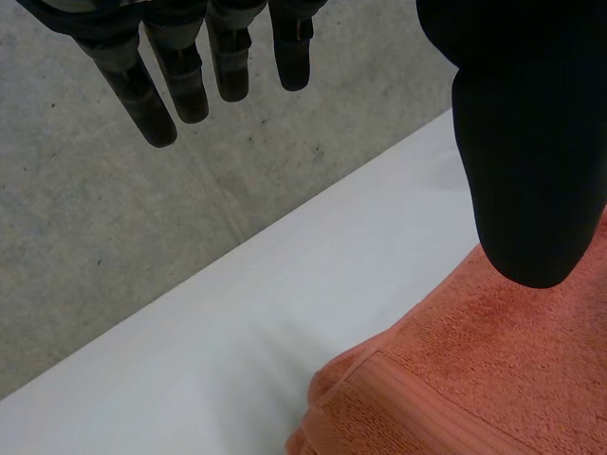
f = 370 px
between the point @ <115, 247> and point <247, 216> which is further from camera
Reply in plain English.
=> The more distant is point <247, 216>.
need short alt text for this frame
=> Black robotic hand above a white surface with an orange towel.
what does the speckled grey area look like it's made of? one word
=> Concrete
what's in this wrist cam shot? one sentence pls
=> An orange towel lies on a white surface next to a speckled grey concrete-like area, with black robot fingers reaching in from the top.
